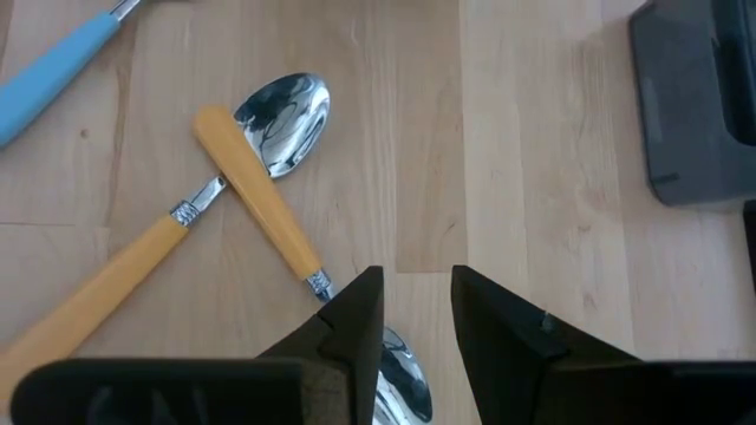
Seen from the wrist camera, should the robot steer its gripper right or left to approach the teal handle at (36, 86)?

left

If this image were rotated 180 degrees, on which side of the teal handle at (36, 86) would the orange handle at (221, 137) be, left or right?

left

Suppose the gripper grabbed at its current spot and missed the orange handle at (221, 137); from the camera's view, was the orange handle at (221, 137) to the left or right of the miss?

left

